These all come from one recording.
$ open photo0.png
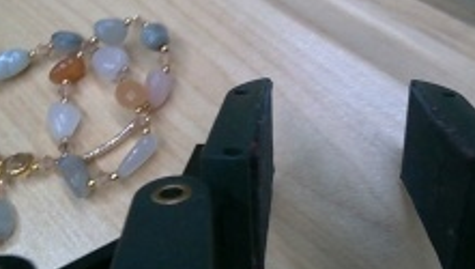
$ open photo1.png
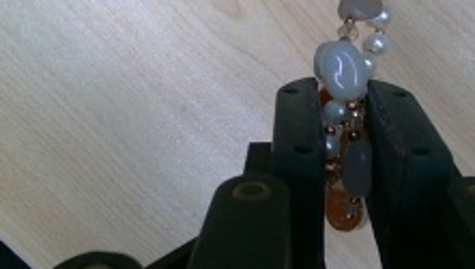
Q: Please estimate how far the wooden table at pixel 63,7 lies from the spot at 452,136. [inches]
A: Roughly 6.0 inches
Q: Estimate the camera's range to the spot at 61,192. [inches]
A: Roughly 7.8 inches
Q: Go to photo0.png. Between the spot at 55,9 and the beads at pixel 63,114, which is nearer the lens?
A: The beads at pixel 63,114
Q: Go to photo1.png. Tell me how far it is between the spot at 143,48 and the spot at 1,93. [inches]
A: Roughly 2.4 inches
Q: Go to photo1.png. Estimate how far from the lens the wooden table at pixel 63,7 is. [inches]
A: Roughly 7.2 inches
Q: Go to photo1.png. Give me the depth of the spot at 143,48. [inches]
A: Roughly 7.1 inches
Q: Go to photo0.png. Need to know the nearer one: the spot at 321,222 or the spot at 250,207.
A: The spot at 250,207
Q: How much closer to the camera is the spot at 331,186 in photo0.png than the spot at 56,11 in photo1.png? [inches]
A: 3.0 inches
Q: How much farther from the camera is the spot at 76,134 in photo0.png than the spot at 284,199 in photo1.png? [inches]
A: 2.4 inches
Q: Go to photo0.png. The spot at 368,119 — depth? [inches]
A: Roughly 4.5 inches
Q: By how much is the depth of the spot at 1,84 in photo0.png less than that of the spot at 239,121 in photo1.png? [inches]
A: 1.3 inches
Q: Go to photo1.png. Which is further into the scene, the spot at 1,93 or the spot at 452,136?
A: The spot at 1,93
